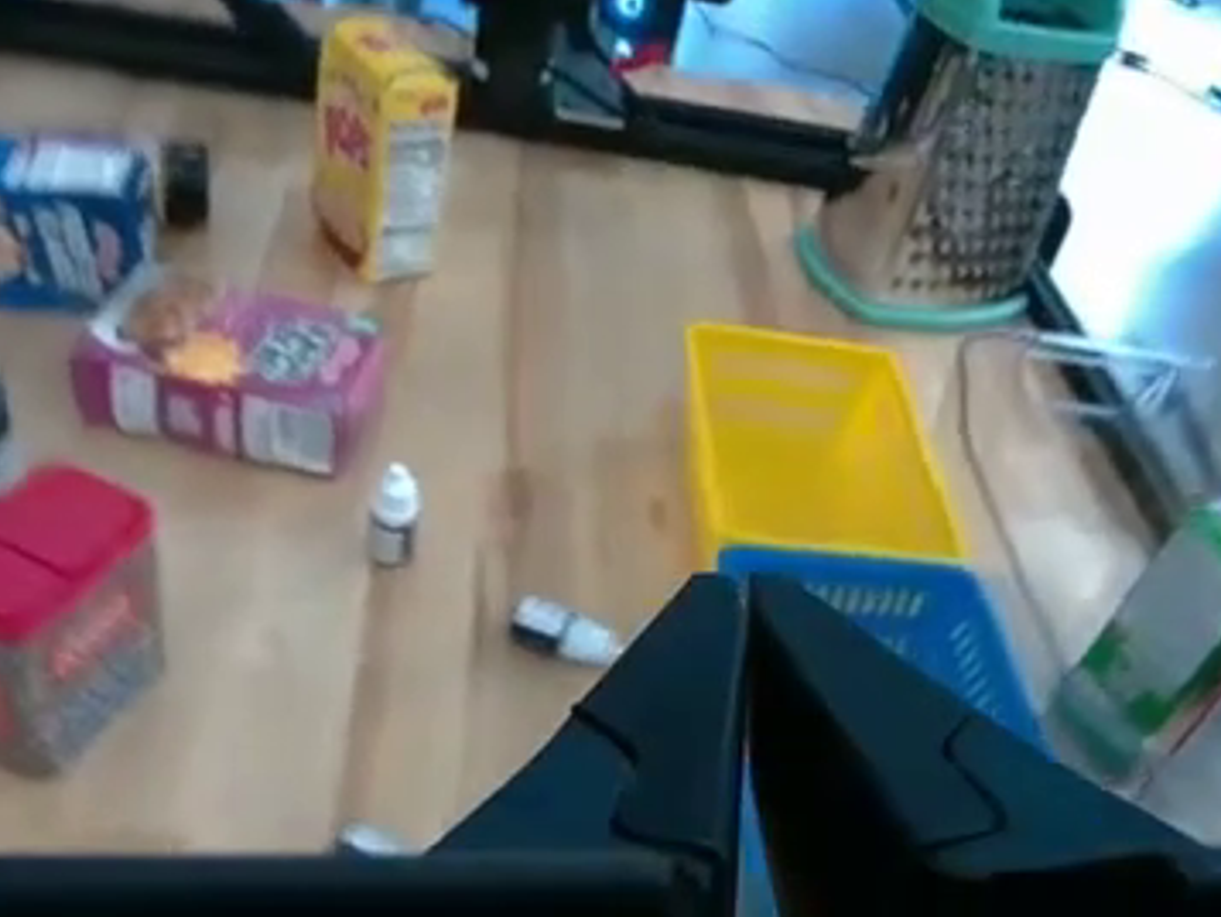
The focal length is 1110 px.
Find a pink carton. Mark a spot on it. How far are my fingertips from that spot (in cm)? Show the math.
Where the fingertips would meet: pixel (762, 640), depth ≈ 10.9 cm
Pink carton: pixel (220, 367), depth ≈ 48.0 cm
Forward = object depth - fingertip depth = 48.0 - 10.9 = 37.1 cm
Right of the fingertips ≈ -19.8 cm
Down from the fingertips ≈ -5.5 cm
Straight-line distance = √(forward² + right² + down²) = √(37.1² + (-19.8)² + (-5.5)²) = 42.4 cm
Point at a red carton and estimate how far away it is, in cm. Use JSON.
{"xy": [29, 590], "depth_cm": 32.8}
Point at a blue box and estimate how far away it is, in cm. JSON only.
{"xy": [15, 213], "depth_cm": 50.2}
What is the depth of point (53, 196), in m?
0.501
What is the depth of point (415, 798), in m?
0.393
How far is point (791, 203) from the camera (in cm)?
80.8
